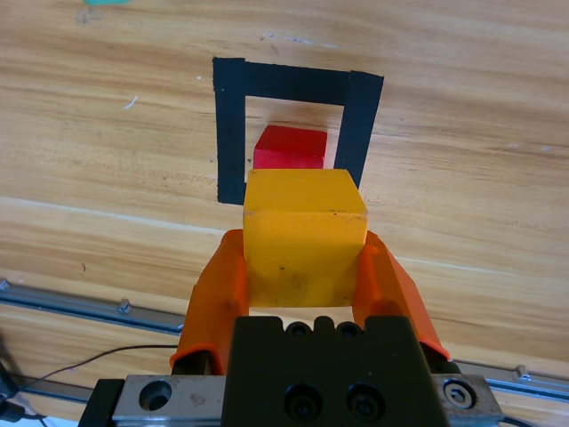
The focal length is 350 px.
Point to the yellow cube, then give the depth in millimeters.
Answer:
[304,236], 123 millimeters

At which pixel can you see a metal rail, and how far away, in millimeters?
[80, 307], 351 millimeters

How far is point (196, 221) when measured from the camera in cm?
28.2

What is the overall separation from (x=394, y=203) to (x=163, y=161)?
0.557 ft

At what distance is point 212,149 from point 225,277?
151mm

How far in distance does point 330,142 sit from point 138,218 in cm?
17.1

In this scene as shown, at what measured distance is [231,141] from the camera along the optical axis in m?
0.239

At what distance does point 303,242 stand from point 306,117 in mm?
122

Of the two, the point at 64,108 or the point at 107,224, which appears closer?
the point at 64,108

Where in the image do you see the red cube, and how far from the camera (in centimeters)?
[290, 148], 20.0 centimeters

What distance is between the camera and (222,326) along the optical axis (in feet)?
0.314

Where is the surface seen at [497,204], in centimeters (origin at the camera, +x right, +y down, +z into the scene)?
(14.5, -1.1, 23.5)

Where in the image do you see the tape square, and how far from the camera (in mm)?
(229, 133), 235 mm

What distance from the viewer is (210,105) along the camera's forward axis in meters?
0.226

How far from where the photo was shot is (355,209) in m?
0.122

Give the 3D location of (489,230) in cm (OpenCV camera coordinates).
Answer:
(14.7, 0.7, 24.8)

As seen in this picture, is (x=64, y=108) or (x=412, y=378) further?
(x=64, y=108)

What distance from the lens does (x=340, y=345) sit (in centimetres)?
7.5

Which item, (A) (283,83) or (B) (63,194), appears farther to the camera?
(B) (63,194)

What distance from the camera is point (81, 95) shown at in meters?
0.235

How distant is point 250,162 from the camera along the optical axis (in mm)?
245
